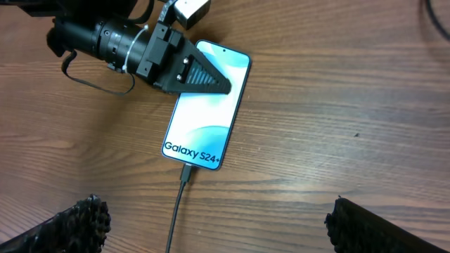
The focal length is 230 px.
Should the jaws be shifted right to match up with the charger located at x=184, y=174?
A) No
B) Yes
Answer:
A) No
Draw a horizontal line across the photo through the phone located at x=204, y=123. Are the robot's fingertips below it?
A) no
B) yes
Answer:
B) yes
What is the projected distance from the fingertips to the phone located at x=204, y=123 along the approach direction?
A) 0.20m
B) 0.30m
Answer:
A) 0.20m
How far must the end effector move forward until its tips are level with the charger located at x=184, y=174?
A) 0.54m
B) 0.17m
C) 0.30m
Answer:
B) 0.17m
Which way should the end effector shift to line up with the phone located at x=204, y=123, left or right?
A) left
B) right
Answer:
A) left
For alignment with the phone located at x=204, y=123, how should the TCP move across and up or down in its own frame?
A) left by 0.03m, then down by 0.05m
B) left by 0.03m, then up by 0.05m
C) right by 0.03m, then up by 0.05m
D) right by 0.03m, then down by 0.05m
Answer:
A) left by 0.03m, then down by 0.05m
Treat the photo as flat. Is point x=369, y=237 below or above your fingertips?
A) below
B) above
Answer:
A) below
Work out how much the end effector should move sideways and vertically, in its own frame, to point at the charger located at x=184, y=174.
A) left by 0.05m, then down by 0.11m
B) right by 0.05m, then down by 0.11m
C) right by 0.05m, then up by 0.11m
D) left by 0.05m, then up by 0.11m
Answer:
A) left by 0.05m, then down by 0.11m
